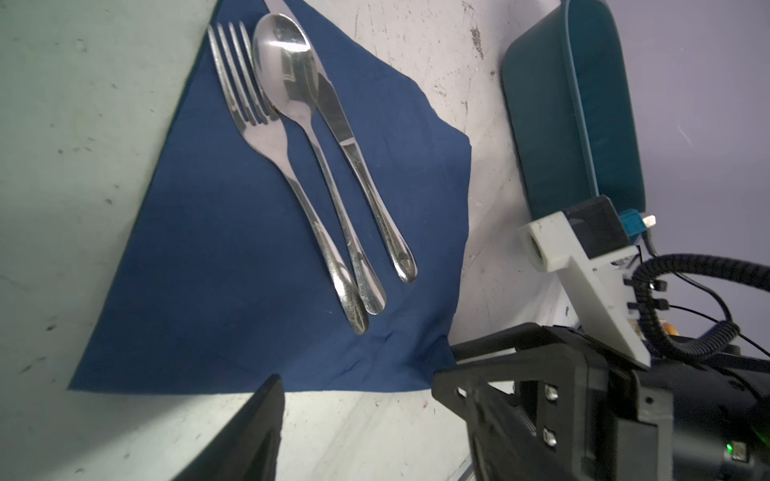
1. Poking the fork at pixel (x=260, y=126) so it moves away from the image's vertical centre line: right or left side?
right
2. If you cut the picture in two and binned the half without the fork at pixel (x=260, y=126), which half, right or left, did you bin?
right
